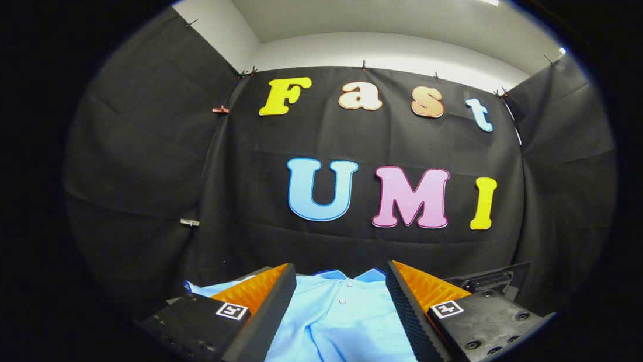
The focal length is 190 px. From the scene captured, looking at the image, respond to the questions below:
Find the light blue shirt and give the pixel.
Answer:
[338,334]

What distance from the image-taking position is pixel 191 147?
899 mm

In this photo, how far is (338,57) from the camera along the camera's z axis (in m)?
0.996

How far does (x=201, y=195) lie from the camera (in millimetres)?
958

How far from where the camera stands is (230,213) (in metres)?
0.932

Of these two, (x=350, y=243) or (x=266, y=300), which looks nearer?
(x=266, y=300)

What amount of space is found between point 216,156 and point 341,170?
714 millimetres

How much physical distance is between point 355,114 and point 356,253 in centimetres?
73.4

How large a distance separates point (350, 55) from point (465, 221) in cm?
127.7

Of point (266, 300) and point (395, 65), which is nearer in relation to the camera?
point (266, 300)

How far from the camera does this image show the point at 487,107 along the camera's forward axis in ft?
2.295

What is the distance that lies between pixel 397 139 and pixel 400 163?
133 mm

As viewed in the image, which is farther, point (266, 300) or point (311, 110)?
point (311, 110)

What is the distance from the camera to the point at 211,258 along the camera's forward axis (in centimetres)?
90.1

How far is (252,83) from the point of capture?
107.2 cm

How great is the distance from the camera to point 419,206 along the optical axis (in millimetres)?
716

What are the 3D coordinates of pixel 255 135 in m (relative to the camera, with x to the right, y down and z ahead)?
(-0.360, -0.281, 0.966)

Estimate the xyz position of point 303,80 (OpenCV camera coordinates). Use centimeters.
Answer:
(-12.4, -67.6, 97.9)
